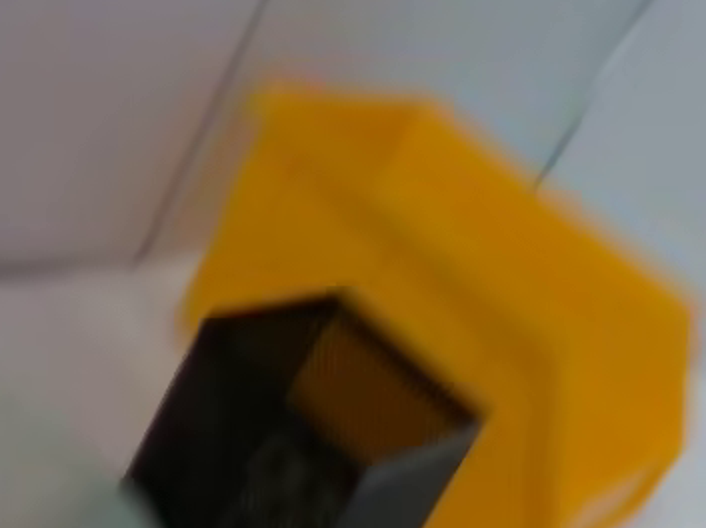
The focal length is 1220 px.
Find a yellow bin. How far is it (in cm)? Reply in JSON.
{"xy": [363, 197], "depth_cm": 50.6}
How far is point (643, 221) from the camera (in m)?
0.92
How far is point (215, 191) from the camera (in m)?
0.61
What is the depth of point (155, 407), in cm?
49.8
